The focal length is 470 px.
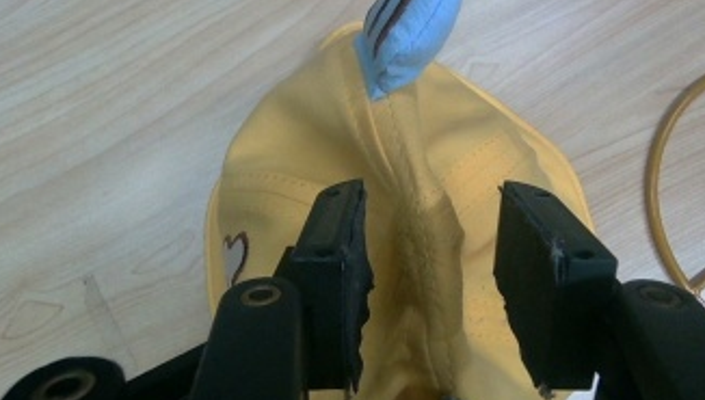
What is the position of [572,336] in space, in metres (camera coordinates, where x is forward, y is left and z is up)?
(0.074, -0.036, -0.022)

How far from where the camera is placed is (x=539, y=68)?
249 millimetres

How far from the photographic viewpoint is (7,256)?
253 millimetres

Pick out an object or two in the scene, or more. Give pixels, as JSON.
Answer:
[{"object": "yellow hat", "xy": [407, 195]}]

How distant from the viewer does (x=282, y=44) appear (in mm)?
261

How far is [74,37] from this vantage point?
0.27m

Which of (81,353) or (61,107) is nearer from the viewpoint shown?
(81,353)

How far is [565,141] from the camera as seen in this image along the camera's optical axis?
0.794 ft

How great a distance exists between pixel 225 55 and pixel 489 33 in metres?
0.14

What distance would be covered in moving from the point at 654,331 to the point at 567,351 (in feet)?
0.06

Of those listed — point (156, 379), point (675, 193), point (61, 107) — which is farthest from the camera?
point (61, 107)

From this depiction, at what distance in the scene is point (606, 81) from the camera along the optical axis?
24.6cm

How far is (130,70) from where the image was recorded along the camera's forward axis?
0.27 meters

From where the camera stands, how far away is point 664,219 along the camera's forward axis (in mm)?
232

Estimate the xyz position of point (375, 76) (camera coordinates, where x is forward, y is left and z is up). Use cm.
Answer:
(10.8, -0.5, 2.8)

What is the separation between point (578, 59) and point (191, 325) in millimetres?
248

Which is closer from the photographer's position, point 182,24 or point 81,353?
point 81,353

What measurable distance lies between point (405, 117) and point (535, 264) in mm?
43
